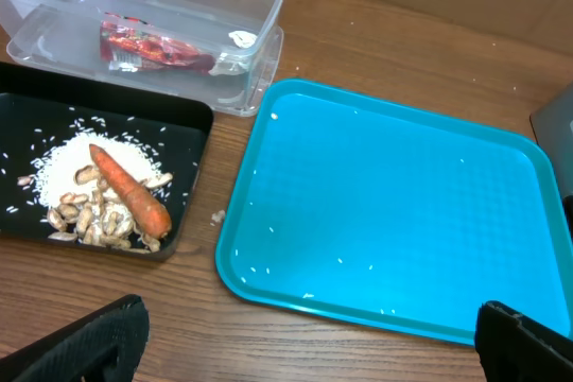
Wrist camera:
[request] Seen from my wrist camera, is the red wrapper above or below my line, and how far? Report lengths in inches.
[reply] up 1.7
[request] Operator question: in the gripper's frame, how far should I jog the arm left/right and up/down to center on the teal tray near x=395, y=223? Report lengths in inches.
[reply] right 3.8 / down 5.4
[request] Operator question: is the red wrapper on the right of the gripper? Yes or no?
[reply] no
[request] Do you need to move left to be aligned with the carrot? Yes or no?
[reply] yes
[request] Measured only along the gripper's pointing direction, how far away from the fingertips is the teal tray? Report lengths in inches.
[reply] 10.9
